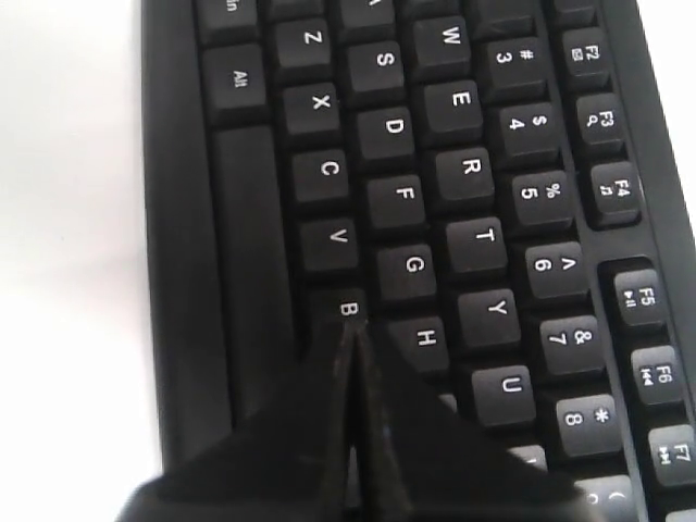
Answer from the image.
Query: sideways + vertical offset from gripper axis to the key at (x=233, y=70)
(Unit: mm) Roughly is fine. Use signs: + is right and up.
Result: (-32, 66)
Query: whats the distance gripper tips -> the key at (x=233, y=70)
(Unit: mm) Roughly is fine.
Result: 90
